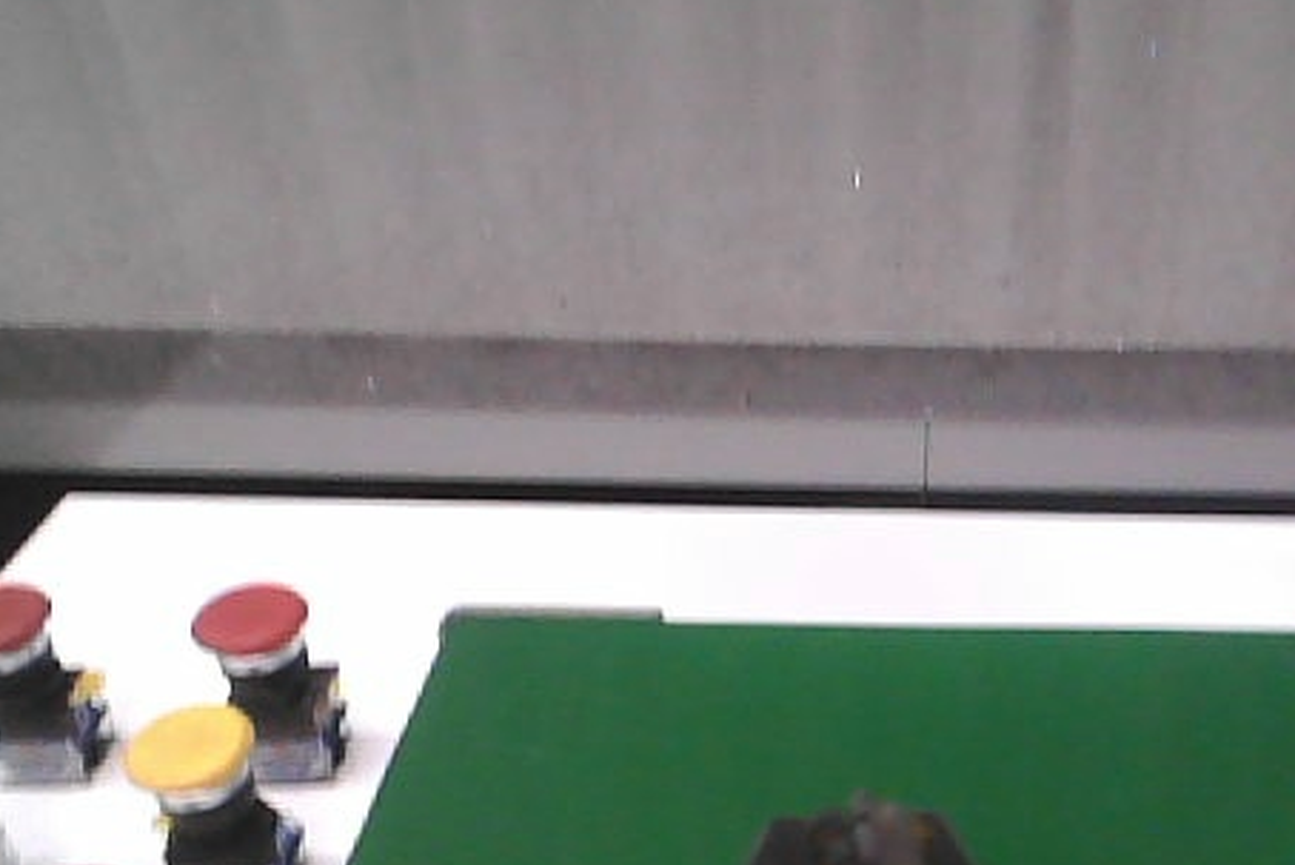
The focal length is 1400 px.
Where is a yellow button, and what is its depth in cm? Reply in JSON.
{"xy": [198, 749], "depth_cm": 43.7}
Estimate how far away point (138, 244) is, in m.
0.651
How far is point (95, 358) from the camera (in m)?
0.633
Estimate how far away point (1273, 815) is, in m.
0.420
